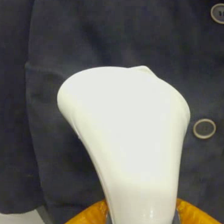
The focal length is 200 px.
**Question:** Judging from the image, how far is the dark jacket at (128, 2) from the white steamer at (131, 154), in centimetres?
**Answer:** 12.6

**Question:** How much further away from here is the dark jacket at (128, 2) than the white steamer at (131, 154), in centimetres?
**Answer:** 2.1

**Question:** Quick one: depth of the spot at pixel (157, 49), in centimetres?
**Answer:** 14.5

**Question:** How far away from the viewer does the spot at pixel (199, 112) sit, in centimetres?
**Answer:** 16.0

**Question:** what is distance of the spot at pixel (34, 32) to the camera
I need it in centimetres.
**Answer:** 14.3

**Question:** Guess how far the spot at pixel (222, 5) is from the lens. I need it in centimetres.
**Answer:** 12.3

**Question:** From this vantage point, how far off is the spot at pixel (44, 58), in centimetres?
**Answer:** 14.8

